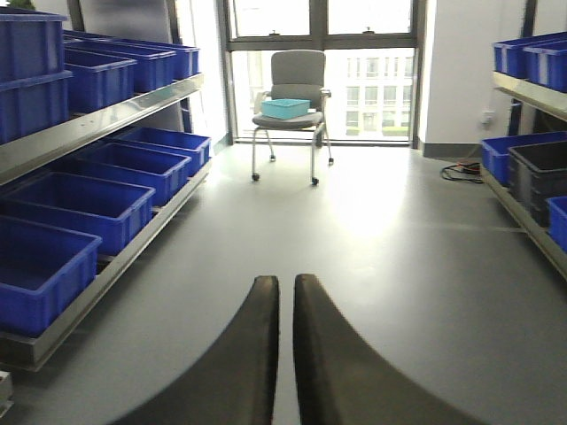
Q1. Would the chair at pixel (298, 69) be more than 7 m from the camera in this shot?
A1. No

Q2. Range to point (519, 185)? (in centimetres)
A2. Approximately 196.9 cm.

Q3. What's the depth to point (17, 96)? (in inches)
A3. 43.1 in.

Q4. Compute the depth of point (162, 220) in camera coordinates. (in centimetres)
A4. About 204.8 cm.

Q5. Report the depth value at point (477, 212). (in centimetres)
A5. I'd say 246.0 cm.

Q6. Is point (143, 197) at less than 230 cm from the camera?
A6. Yes

